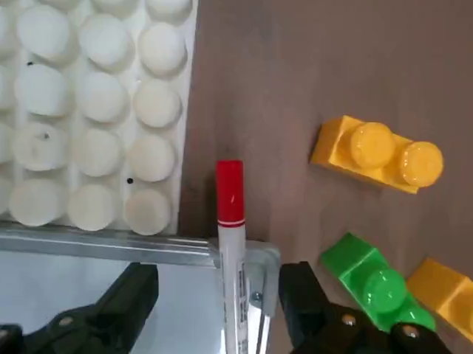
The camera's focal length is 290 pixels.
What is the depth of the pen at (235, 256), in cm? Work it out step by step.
Actual size ~ 1.4 cm
Edges: (220, 257), (244, 256)
Size in pixels = sqrt((244 - 220)**2 + (257 - 256)**2) = 24 px
Depth = focal length * actual size / size in pixels = 290 * 1.4 / 24 = 16.9 cm
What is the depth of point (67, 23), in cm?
15.5
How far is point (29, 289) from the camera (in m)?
0.173
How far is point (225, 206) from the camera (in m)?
0.153
